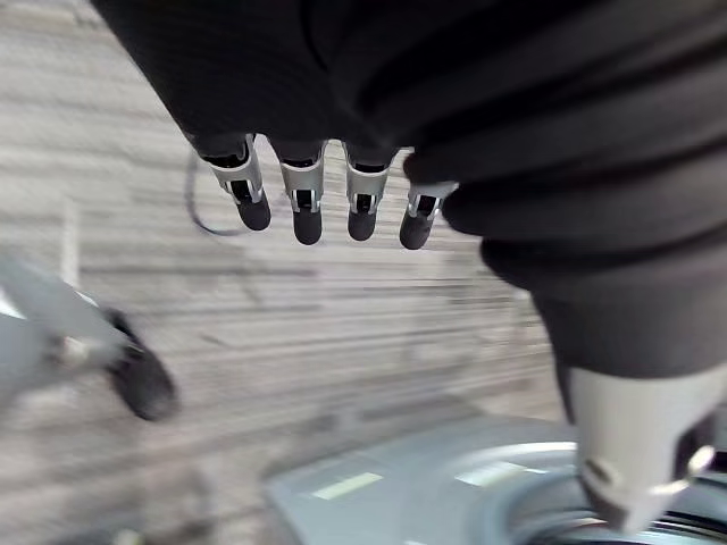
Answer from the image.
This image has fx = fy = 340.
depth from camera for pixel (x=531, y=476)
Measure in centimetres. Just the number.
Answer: 41.0
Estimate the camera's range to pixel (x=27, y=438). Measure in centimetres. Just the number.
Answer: 44.5
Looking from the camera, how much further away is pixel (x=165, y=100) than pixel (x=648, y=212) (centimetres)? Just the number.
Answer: 2.5
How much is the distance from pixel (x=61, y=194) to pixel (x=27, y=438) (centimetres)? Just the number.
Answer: 34.1
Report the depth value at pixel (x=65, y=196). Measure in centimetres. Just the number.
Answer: 50.7
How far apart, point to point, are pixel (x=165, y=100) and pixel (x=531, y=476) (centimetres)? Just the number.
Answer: 48.9
